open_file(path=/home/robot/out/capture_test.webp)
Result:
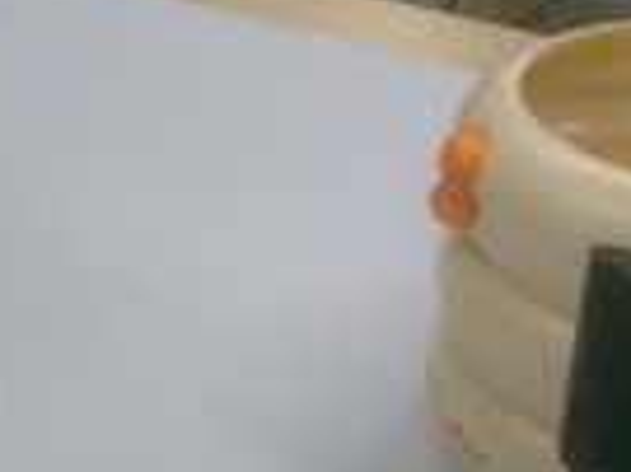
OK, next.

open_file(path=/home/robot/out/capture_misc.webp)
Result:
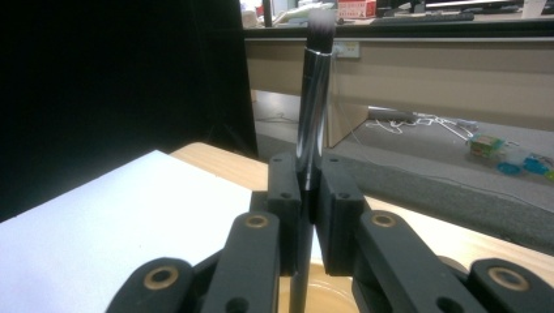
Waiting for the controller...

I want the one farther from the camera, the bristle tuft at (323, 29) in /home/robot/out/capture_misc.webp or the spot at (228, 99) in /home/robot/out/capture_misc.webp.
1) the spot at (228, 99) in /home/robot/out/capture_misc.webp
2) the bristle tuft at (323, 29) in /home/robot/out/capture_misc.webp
1

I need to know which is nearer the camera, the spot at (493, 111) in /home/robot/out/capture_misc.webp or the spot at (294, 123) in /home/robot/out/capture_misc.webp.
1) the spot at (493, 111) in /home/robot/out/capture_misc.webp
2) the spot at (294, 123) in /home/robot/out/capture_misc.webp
1

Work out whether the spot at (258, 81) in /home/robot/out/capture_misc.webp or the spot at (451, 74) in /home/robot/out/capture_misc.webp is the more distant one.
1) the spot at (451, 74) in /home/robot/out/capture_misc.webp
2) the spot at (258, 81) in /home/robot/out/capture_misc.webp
2

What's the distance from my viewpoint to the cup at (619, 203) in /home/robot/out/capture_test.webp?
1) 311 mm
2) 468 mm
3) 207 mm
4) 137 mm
3

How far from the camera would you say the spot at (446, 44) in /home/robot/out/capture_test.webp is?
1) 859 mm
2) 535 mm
2

